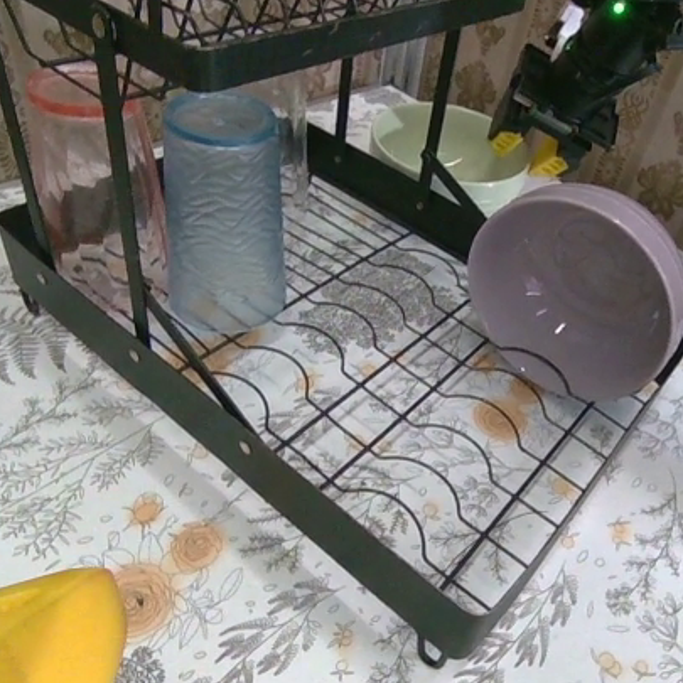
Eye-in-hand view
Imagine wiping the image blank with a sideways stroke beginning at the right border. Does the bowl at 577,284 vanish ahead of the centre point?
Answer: yes
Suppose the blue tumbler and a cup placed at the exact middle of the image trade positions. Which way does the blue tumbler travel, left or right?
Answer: right
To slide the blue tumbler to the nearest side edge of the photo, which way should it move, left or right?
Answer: left
